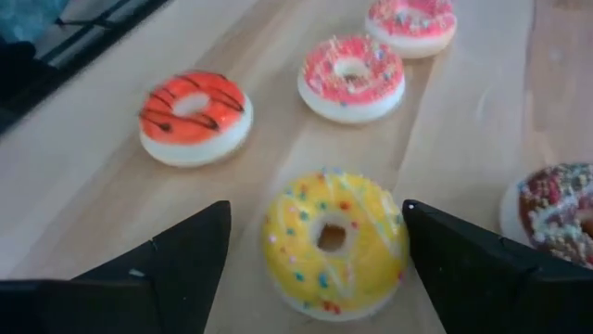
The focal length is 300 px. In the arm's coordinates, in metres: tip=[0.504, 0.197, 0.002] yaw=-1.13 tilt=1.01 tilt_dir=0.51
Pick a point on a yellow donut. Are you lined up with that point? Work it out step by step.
Yellow donut: pixel (334, 243)
Spot straight below the gripper: (324, 216)
Gap right in the picture ≈ 0.003 m
Gap up in the picture ≈ -0.012 m
Picture right, in the arm's axes = (cos(yaw), sin(yaw)) = (cos(-1.13), sin(-1.13)) = (0.427, -0.904)
Picture up, in the arm's axes = (-sin(yaw), cos(yaw)) = (0.904, 0.427)
Move = gap right · picture right + gap up · picture up = 0.003 · (0.427, -0.904) + (-0.012) · (0.904, 0.427) = (-0.010, -0.008) m
Target = tip + move = (0.504, 0.197) + (-0.010, -0.008) = (0.494, 0.189) m
Length of the move = √((-0.010)² + (-0.008)²) = 0.013 m
Lined up (within 0.02 m)? 0.013 < 0.02, so yes
